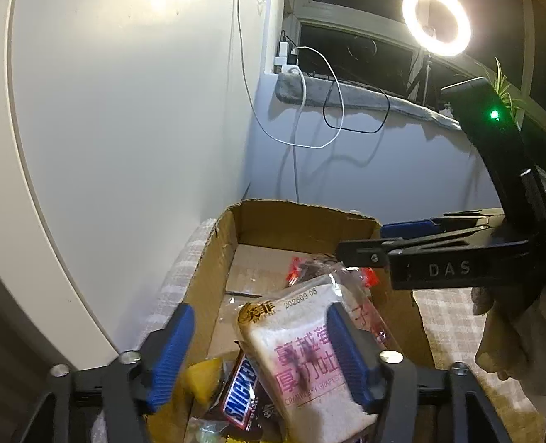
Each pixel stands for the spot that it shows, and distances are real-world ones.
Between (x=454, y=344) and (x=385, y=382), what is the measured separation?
0.779ft

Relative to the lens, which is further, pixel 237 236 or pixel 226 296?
pixel 237 236

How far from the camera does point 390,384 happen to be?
0.06m

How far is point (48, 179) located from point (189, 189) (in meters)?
0.21

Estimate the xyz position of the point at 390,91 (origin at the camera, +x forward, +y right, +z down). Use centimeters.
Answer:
(116.1, 64.5, -72.0)

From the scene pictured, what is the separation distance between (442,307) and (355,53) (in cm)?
134.9

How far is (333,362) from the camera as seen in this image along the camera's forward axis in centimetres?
13.0

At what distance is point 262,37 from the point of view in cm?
51.3

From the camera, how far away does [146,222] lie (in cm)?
21.2

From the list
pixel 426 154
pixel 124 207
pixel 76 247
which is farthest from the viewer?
pixel 426 154

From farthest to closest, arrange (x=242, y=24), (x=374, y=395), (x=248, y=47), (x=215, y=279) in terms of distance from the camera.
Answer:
1. (x=248, y=47)
2. (x=242, y=24)
3. (x=215, y=279)
4. (x=374, y=395)

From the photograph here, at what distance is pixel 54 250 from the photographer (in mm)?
101

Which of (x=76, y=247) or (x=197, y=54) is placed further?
(x=197, y=54)

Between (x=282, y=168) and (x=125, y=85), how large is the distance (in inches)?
23.70

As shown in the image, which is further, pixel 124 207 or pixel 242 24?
pixel 242 24

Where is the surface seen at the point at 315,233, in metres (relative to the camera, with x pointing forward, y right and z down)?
(0.294, 0.049, 0.014)

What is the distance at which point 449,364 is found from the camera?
0.19 meters

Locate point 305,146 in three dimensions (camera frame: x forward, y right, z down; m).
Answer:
(0.678, 0.090, -0.208)

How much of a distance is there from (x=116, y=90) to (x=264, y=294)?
0.714ft

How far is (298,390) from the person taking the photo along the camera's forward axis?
0.12 meters

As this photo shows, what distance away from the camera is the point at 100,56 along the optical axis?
104 millimetres

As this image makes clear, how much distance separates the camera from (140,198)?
19.4cm

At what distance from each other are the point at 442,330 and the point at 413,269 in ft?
0.64
